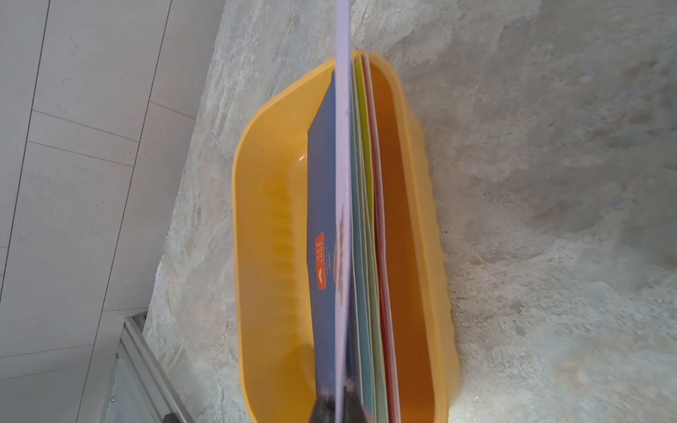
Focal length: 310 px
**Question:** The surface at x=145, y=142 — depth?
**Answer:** 510mm

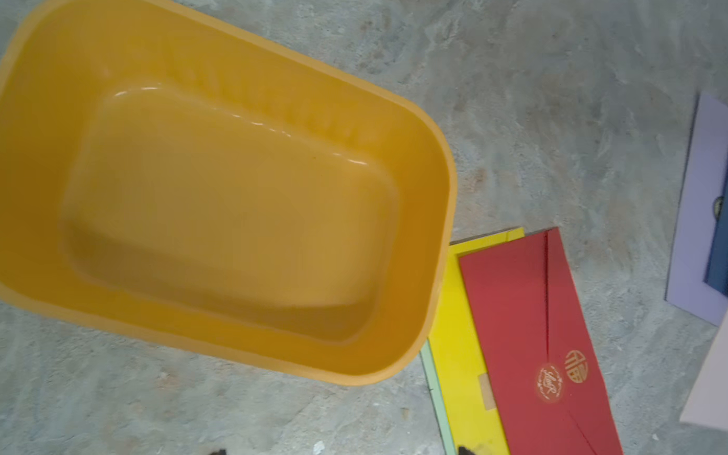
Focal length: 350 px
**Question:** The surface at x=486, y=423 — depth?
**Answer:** 265mm

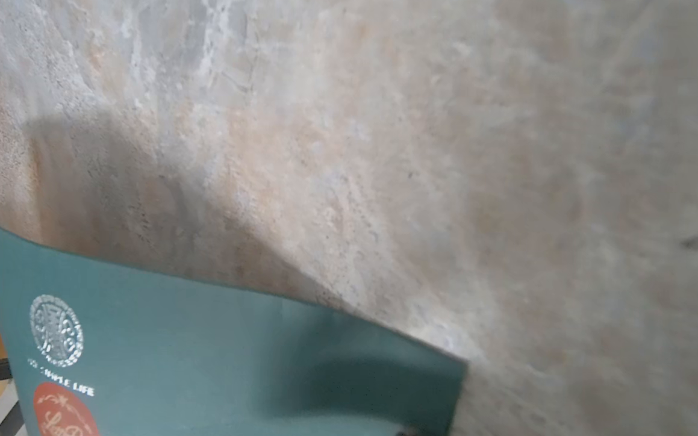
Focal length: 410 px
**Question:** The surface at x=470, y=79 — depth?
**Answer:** 73mm

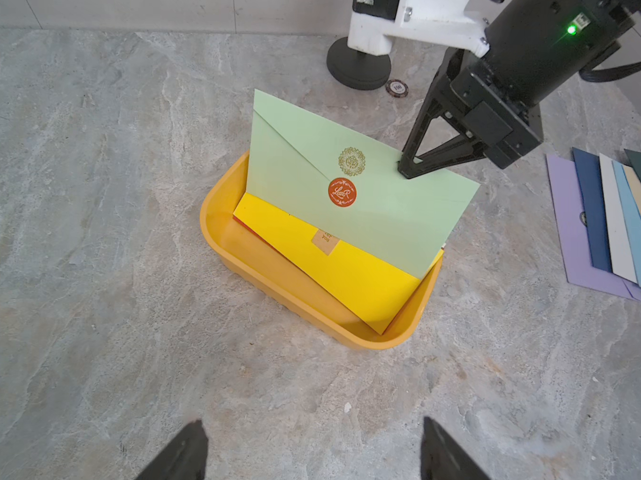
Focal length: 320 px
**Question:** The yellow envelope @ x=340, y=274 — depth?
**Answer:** 354mm

